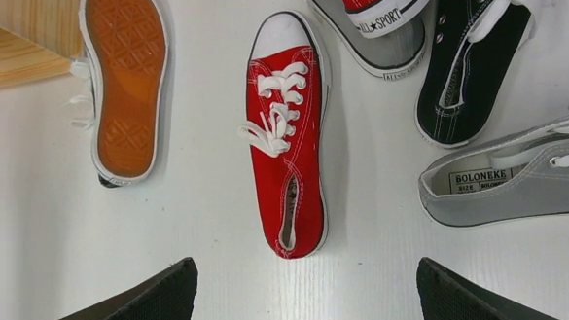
With the red shoe near column 288, row 74 as the goal, is the required motion of the grey sneaker near column 560, row 166 to the left or to the right in the image?
left
Looking at this image, would you say the grey shoe near column 390, row 56 sits more than 13 centimeters from the gripper's fingertips in a direct line? True or false?
True.
which way does the red shoe near column 288, row 74 need to move to get to the black sneaker near column 487, row 13? left or right?
right
If the camera-carrying gripper advances 20 centimeters, do the fingertips travel past the point even with the grey sneaker near column 560, row 166? True or false?
True.
